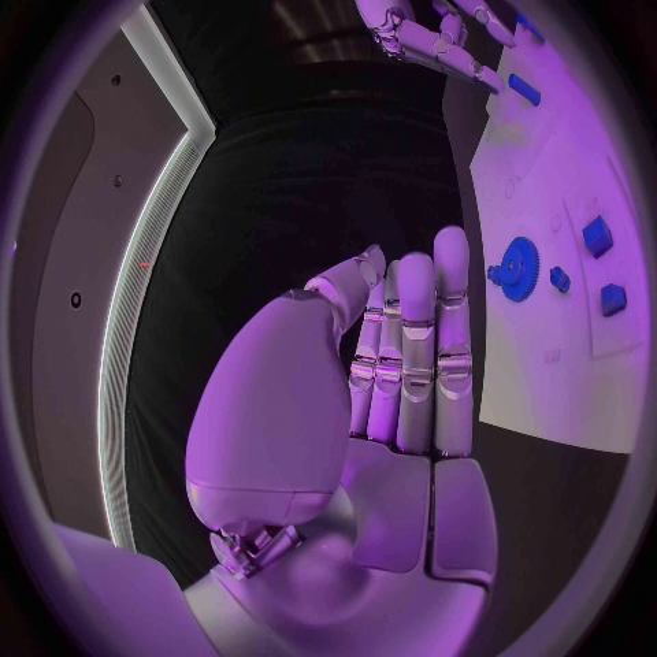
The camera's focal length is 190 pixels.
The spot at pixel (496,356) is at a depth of 18.6cm.
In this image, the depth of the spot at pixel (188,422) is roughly 78.0cm.
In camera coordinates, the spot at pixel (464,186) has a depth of 28.6cm.
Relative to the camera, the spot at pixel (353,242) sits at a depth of 67.2cm.
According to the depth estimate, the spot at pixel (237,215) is 91.1cm from the camera.
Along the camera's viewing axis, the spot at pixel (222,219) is 95.4cm out.
